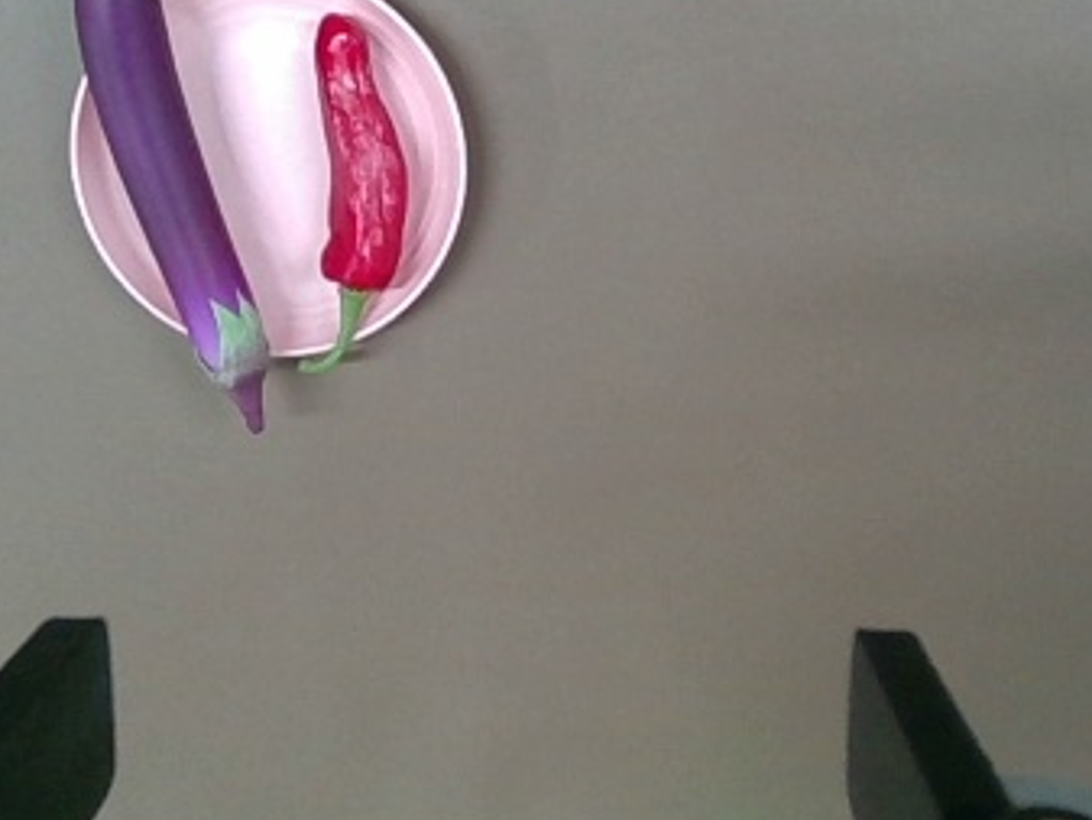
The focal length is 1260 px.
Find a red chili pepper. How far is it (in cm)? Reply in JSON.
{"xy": [367, 166], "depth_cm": 59.9}
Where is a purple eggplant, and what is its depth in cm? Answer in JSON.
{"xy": [121, 30], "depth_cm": 56.3}
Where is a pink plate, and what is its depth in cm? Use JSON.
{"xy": [244, 14], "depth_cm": 62.0}
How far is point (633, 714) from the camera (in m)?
0.699
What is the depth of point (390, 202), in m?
0.603
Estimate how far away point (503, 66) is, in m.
0.628
